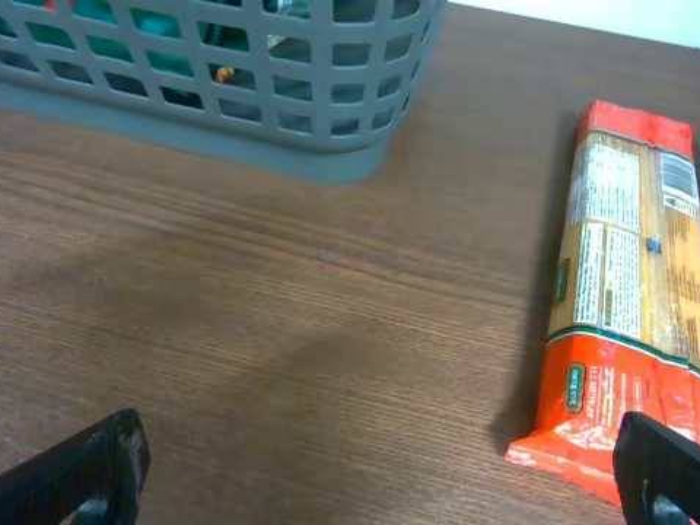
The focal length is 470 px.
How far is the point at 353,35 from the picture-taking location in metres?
0.220

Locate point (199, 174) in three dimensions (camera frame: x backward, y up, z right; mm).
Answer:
(-324, 59, -100)

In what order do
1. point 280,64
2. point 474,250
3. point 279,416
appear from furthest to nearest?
point 474,250, point 280,64, point 279,416

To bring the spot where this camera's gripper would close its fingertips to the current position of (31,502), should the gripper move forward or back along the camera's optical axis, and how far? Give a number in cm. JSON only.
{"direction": "back", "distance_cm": 2.8}

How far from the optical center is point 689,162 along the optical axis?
31.0 cm

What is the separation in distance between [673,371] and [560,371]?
5.1cm

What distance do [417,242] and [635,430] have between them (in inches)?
8.35

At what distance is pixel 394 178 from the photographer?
330 millimetres

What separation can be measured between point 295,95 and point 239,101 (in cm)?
3.4

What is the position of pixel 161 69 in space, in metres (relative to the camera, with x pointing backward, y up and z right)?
(-0.270, 0.108, -0.105)

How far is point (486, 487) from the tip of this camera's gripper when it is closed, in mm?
135

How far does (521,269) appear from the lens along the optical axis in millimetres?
282

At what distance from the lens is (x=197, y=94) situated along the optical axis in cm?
28.3

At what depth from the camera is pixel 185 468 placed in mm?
204

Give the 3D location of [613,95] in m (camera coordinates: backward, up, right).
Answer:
(-0.421, 0.155, 0.245)

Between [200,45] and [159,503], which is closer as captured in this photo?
[159,503]

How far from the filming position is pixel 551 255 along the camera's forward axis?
0.949 ft

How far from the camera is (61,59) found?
284 mm

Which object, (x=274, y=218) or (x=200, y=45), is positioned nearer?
(x=200, y=45)

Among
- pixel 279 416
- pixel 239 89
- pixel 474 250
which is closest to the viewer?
pixel 279 416

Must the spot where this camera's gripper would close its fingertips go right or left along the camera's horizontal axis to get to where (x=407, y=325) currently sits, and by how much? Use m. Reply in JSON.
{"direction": "right", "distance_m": 0.025}

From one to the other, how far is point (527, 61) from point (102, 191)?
1.279ft

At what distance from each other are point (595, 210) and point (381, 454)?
7.31 inches

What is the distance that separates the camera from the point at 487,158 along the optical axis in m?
0.350

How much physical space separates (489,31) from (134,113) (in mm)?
368

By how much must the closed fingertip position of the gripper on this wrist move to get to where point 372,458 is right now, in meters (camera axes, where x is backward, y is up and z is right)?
(-0.114, -0.052, 0.004)

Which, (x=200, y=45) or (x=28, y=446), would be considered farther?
(x=200, y=45)
